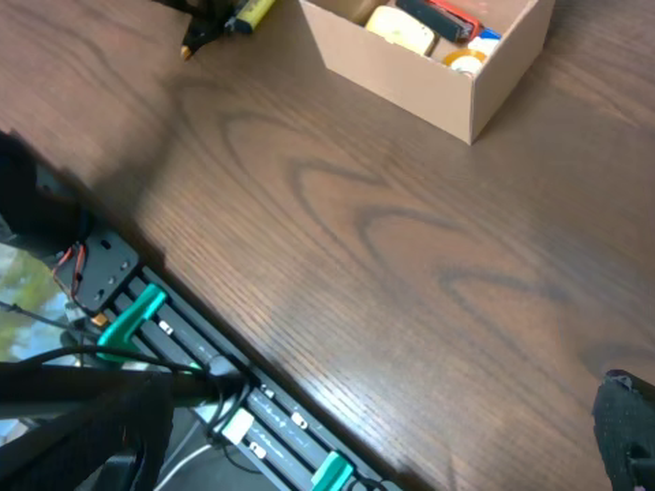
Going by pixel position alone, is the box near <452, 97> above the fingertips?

yes

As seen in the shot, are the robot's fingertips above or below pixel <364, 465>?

above

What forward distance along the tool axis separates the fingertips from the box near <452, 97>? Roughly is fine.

approx. 0.34 m

